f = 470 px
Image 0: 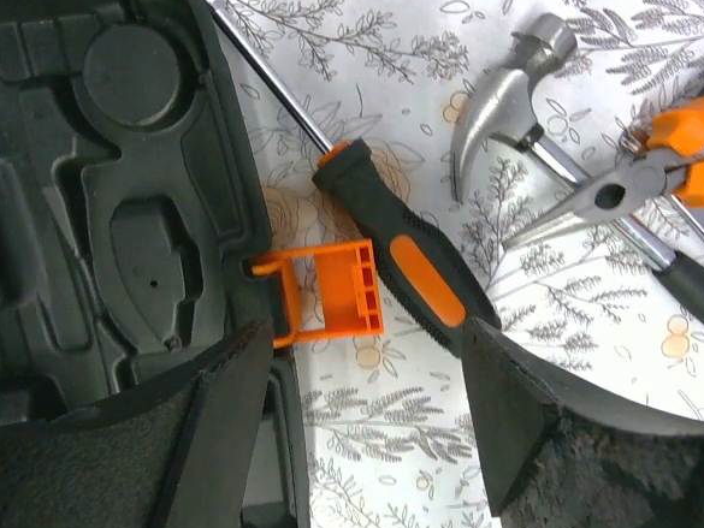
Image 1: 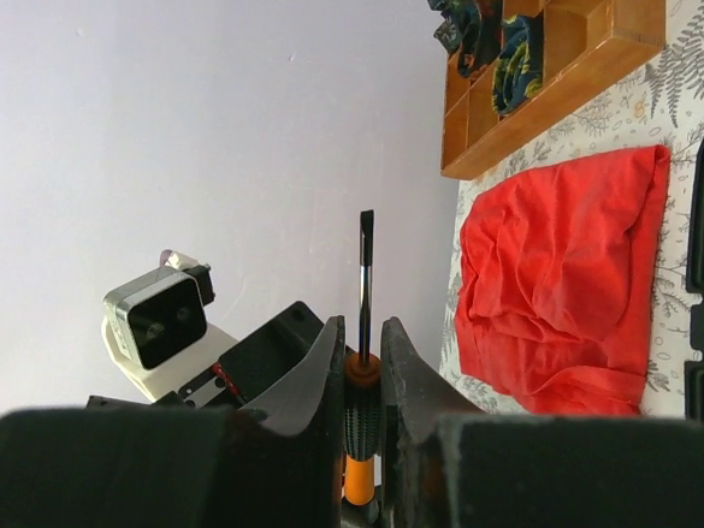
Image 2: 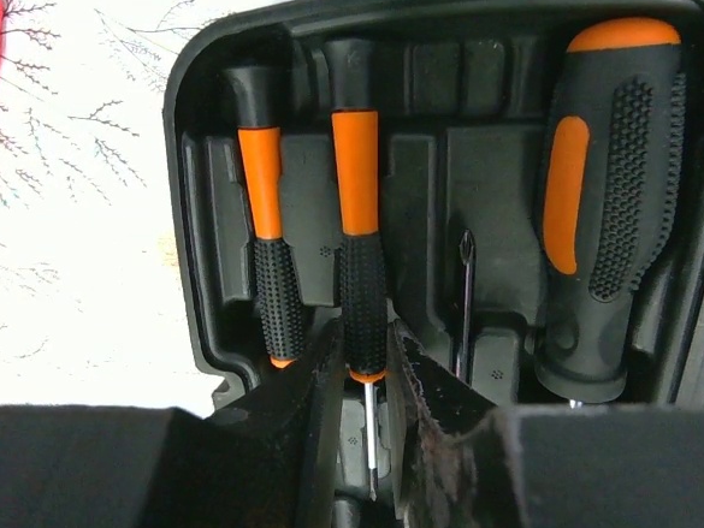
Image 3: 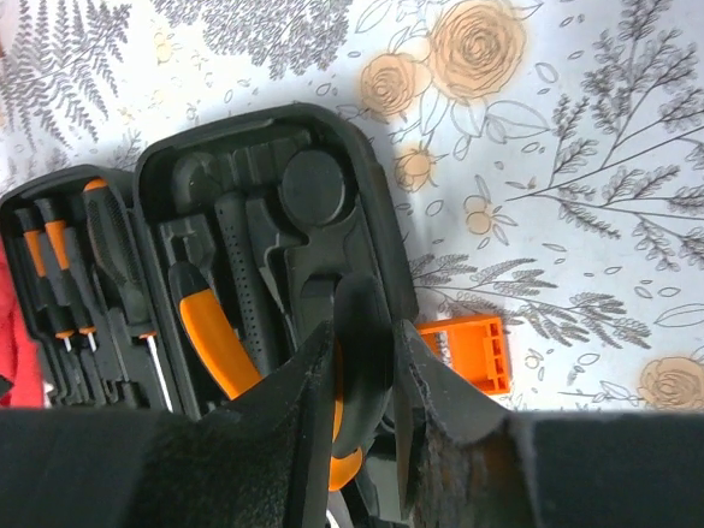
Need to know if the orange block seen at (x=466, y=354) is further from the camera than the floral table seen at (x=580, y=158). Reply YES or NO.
YES

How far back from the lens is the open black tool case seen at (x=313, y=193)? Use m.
0.220 m

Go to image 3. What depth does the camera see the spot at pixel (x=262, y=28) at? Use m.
0.235 m

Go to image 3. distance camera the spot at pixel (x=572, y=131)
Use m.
0.181 m

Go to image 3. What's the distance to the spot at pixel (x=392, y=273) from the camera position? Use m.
0.198 m

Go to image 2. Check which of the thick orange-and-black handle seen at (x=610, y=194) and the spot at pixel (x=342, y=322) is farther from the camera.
The spot at pixel (x=342, y=322)

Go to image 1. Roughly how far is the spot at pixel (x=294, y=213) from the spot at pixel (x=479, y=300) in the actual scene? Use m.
0.327 m

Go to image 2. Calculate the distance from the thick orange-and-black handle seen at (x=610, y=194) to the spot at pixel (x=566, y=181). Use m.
0.010 m

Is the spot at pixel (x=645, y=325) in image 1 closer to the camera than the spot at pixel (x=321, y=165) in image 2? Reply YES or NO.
NO

